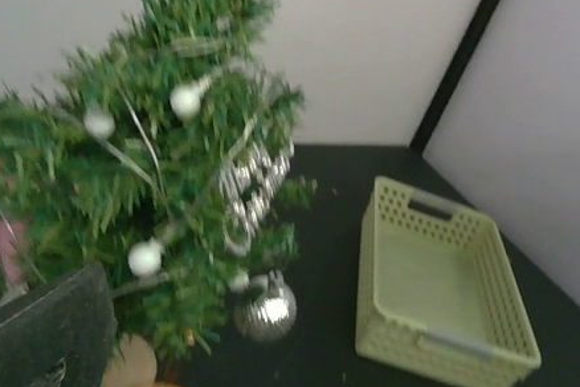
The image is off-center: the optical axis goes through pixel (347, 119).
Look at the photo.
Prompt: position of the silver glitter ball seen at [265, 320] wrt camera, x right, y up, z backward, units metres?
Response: (-0.061, -0.147, -0.378)

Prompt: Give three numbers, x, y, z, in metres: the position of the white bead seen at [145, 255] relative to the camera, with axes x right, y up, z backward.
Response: (-0.102, -0.068, -0.258)

